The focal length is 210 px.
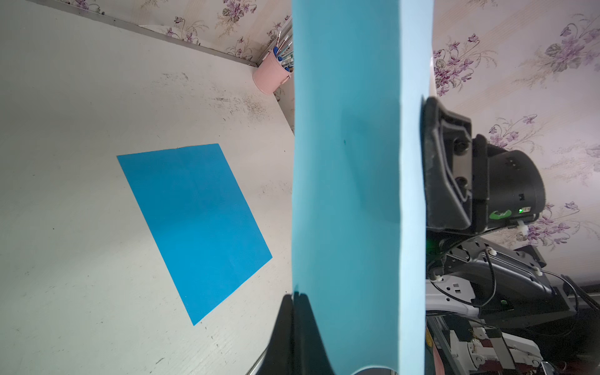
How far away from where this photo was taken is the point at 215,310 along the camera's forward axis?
1.248 ft

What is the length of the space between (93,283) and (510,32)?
3.106 feet

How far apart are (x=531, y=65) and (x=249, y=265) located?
79.2 centimetres

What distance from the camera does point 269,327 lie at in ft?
1.452

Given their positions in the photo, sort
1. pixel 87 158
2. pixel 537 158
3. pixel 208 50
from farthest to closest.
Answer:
pixel 208 50 → pixel 537 158 → pixel 87 158

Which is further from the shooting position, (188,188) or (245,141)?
(245,141)

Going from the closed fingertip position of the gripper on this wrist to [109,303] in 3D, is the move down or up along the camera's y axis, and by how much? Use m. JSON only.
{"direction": "down", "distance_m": 0.103}

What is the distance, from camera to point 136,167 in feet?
1.231

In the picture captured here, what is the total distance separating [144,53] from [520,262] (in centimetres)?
77.4

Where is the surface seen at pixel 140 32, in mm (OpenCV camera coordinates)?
(-371, -341, 501)

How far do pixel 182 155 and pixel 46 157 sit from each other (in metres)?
0.190

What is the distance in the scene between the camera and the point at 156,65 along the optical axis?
0.488 m

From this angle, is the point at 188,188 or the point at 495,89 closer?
the point at 188,188

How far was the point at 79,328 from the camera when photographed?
0.858ft

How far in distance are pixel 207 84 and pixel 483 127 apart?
2.498 feet

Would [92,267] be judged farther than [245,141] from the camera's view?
No

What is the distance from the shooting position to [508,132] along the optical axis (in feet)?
1.782

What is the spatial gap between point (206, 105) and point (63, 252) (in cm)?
39.5

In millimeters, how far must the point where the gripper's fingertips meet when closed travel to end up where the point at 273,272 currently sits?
434

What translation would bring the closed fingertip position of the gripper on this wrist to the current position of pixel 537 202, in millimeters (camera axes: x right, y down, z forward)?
(203, -36, 82)

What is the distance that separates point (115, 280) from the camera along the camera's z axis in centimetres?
30.2

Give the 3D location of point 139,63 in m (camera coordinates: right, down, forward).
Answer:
(-0.343, -0.250, 0.461)

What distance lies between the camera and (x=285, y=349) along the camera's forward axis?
0.213ft

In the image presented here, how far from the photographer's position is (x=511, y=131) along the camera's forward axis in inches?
21.24

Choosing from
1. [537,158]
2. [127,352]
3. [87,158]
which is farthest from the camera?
[537,158]

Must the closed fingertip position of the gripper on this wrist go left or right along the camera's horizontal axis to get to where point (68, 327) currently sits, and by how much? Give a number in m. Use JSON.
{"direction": "left", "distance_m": 0.278}

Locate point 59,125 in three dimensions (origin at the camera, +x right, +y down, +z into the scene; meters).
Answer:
(-0.362, -0.084, 0.321)
